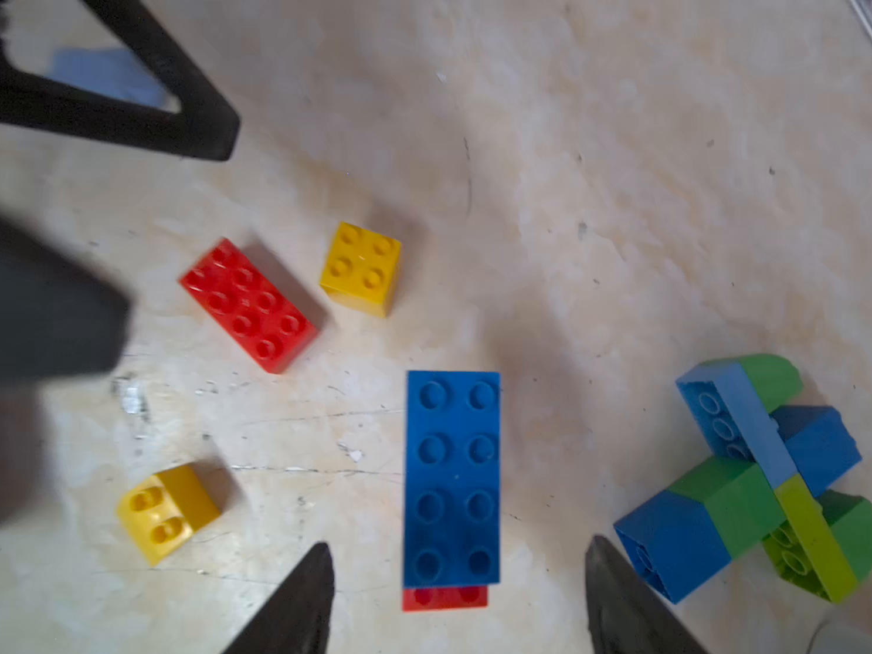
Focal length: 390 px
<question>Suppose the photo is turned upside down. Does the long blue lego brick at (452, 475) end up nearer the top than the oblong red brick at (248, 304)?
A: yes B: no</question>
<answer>A: yes</answer>
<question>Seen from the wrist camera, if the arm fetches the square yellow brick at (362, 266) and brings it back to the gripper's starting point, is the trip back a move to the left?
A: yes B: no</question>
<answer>B: no</answer>
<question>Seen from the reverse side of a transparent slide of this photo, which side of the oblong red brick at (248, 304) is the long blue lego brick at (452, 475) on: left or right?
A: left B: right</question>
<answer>A: left</answer>
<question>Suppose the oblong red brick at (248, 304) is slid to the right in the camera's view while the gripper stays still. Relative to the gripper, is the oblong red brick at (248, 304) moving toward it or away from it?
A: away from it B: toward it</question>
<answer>B: toward it</answer>
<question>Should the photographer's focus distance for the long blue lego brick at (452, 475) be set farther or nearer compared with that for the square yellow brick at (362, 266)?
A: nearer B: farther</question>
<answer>A: nearer</answer>
